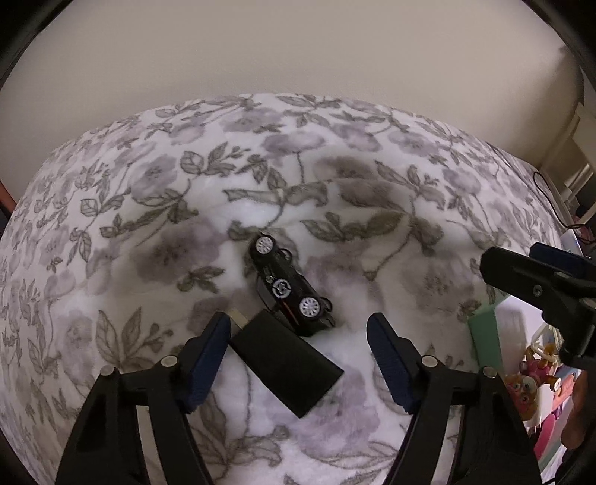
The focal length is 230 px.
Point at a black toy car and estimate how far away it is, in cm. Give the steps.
Location: (282, 288)
Edges: (250, 244), (319, 330)
Size in the image = √((319 − 250)² + (330 − 244)²) = 110 px
Real size ≈ 6.1 cm
Distance = focal length × real size ÷ size in the image = 230 × 6.1 ÷ 110 = 12.8 cm
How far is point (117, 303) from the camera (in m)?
0.135
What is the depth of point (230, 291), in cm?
14.7
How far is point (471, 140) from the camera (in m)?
0.274
